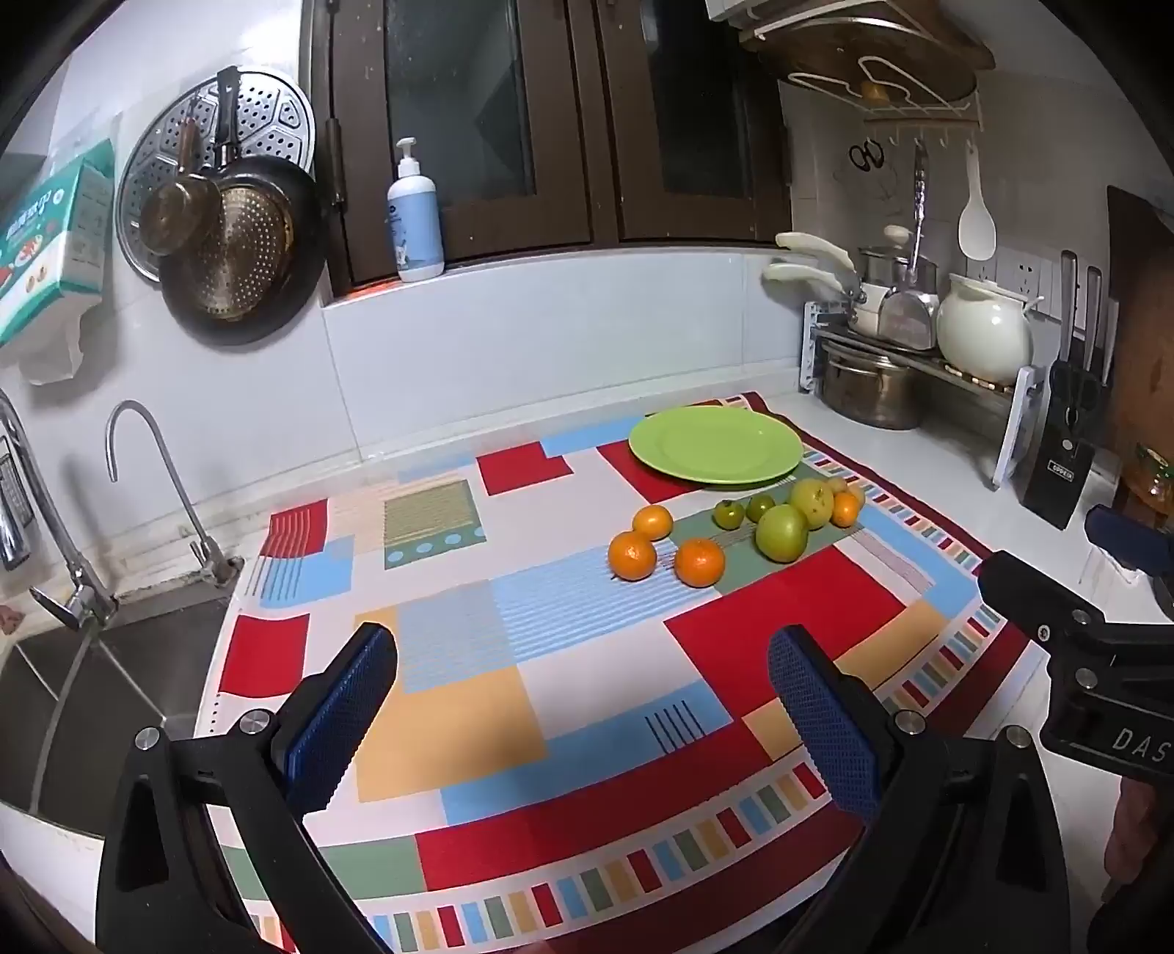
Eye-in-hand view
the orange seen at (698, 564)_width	41 mm.
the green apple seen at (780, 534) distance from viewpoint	349 mm.
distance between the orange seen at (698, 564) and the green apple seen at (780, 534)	76 mm.
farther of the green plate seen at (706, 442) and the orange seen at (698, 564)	The green plate.
